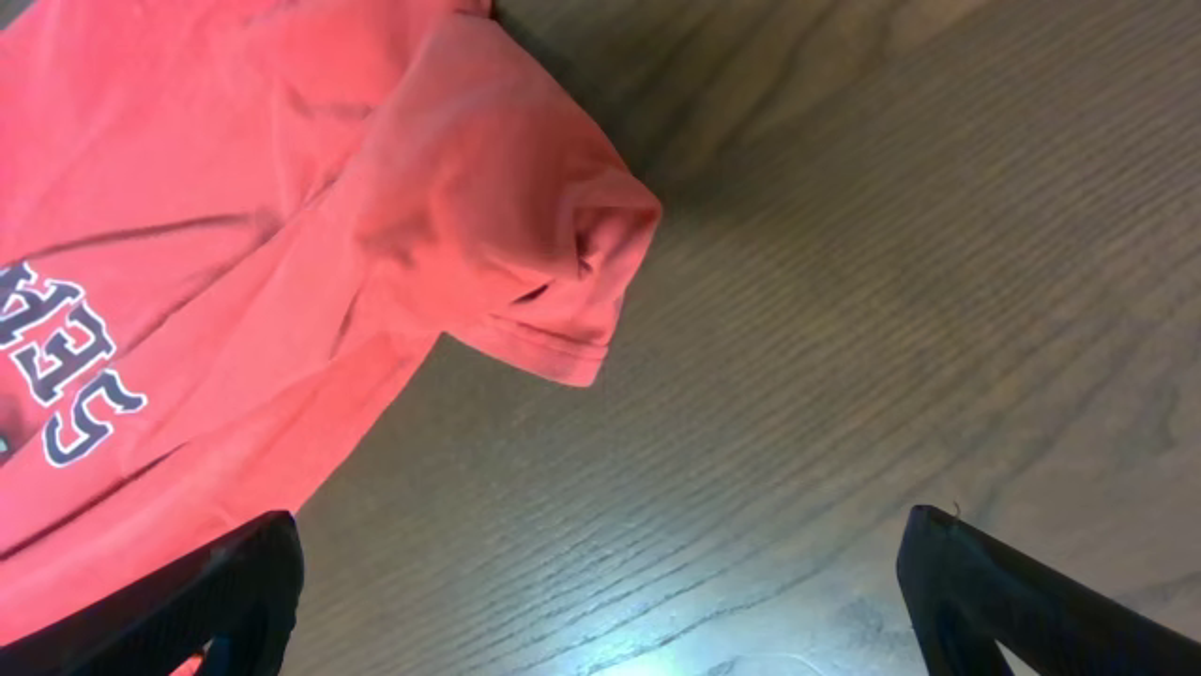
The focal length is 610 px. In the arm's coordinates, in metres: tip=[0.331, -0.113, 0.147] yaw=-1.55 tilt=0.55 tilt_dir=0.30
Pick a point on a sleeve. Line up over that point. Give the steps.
Sleeve: at (545, 245)
Where the gripper would land: (659, 457)
Error right in the picture ≈ -0.041 m
Error up in the picture ≈ 0.082 m
Picture right, in the arm's axes = (cos(yaw), sin(yaw)) = (cos(-1.55), sin(-1.55)) = (0.021, -1.000)
Picture up, in the arm's axes = (-sin(yaw), cos(yaw)) = (1.000, 0.021)
Move = error right × picture right + error up × picture up = -0.041 × (0.021, -1.000) + 0.082 × (1.000, 0.021) = (0.081, 0.043) m
Goal = tip + move = (0.331, -0.113) + (0.081, 0.043) = (0.412, -0.070) m
Length of the move = √(0.081² + 0.043²) = 0.092 m
Lined up before moving (within 0.02 m)? 0.092 ≥ 0.02, so no
